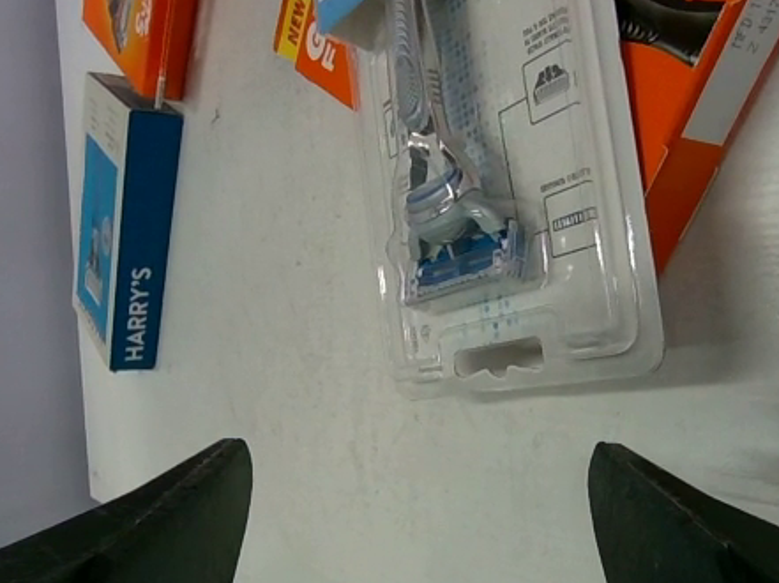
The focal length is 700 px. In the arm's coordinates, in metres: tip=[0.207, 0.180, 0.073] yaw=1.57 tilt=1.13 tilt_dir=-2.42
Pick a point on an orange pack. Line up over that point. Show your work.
Orange pack: at (709, 4)
Where the gripper would land: (622, 406)
Error right in the image ≈ 0.035 m
Error up in the image ≈ 0.091 m
Image right, in the arm's axes = (cos(yaw), sin(yaw)) = (cos(1.57), sin(1.57)) = (0.001, 1.000)
Image up, in the arm's axes = (-sin(yaw), cos(yaw)) = (-1.000, 0.001)
Move = error right × image right + error up × image up = 0.035 × (0.001, 1.000) + 0.091 × (-1.000, 0.001) = (-0.091, 0.035) m
New position = tip + move = (0.207, 0.180) + (-0.091, 0.035) = (0.116, 0.215) m
Length of the move = √((-0.091)² + 0.035²) = 0.097 m
Already lined up (within 0.02 m)? 0.097 ≥ 0.02, so no
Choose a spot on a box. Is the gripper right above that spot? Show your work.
Box: at (131, 147)
Where the gripper would land: (622, 406)
Error right in the image ≈ -0.350 m
Error up in the image ≈ 0.114 m
Image right, in the arm's axes = (cos(yaw), sin(yaw)) = (cos(1.57), sin(1.57)) = (0.001, 1.000)
Image up, in the arm's axes = (-sin(yaw), cos(yaw)) = (-1.000, 0.001)
Move = error right × image right + error up × image up = -0.350 × (0.001, 1.000) + 0.114 × (-1.000, 0.001) = (-0.114, -0.350) m
New position = tip + move = (0.207, 0.180) + (-0.114, -0.350) = (0.093, -0.170) m
Length of the move = √((-0.114)² + (-0.350)²) = 0.368 m
Lined up (within 0.02 m)? 0.368 ≥ 0.02, so no
